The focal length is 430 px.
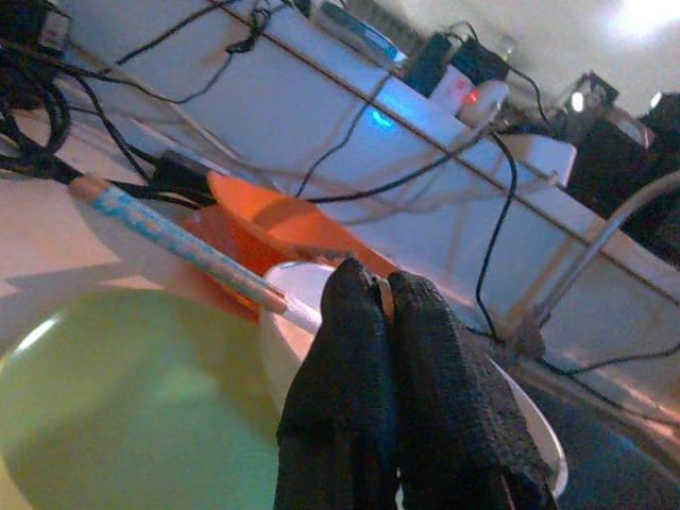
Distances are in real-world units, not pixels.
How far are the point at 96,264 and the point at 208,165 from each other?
0.277 meters

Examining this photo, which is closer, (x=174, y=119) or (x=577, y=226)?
(x=174, y=119)

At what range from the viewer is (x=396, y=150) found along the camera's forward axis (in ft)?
1.855

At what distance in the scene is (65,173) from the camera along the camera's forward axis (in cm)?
36.0

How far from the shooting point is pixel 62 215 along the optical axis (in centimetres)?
31.5

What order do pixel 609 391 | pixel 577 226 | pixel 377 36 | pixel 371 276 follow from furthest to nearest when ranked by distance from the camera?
1. pixel 609 391
2. pixel 577 226
3. pixel 377 36
4. pixel 371 276

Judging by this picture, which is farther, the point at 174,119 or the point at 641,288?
the point at 641,288

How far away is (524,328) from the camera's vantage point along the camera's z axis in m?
0.588

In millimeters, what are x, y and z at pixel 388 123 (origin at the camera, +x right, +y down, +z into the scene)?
(58, -169, 550)

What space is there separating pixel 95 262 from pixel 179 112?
0.292 metres

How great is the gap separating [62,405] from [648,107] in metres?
1.006

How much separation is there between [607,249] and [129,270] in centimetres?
63.2

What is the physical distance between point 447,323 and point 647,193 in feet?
2.025

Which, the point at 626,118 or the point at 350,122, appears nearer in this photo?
the point at 350,122

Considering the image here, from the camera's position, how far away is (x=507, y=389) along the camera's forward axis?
2.57 inches

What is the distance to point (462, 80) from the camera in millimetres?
597

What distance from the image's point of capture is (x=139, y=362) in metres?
0.206

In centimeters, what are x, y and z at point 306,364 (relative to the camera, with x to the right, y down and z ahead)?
(-0.6, 1.8, 6.8)

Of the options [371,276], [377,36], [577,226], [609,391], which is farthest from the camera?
[609,391]

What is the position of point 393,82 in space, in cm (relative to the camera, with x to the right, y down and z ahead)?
(6.1, -21.3, 52.4)

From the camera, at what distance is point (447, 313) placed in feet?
0.256

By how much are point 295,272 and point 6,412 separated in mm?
143

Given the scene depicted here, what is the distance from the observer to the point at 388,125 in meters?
0.552
